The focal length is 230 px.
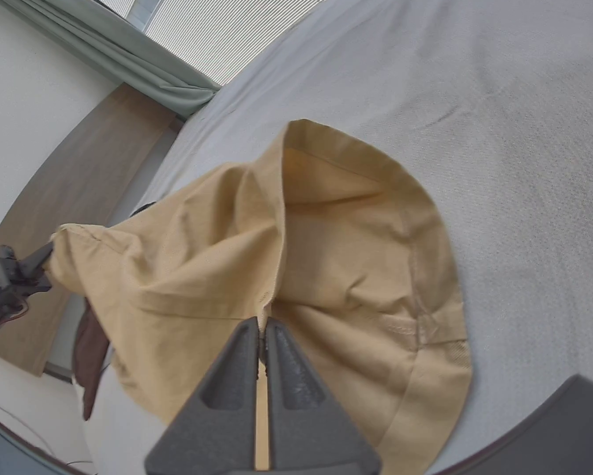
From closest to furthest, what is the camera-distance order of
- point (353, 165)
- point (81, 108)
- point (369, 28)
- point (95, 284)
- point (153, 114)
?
point (353, 165)
point (95, 284)
point (369, 28)
point (81, 108)
point (153, 114)

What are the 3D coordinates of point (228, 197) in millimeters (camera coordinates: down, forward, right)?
(-25, 140, -43)

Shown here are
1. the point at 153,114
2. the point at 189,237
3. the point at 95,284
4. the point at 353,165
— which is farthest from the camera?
the point at 153,114

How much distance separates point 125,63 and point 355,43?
1.246 meters

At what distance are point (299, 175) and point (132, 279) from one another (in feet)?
0.450

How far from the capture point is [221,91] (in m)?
0.926

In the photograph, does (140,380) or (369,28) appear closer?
(140,380)

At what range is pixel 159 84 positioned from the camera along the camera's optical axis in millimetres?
881

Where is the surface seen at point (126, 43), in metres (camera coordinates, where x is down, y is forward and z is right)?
(-0.952, 0.679, -0.828)

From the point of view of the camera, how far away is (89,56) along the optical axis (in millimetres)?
651

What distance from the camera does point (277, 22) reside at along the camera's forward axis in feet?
2.564

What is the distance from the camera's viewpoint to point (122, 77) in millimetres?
802

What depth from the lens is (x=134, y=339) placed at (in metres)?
0.134

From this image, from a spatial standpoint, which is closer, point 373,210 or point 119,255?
point 373,210

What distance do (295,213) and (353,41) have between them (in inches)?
11.95

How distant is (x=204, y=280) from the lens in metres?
0.122

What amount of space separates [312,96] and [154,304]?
0.278 m

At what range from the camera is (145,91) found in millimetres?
888

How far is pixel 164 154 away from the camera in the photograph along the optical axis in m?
1.069

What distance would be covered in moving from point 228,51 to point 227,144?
940 mm

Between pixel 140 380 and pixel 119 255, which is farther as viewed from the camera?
pixel 119 255

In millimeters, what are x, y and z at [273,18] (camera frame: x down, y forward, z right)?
(-1007, 766, -68)

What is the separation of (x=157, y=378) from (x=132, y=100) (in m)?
1.433
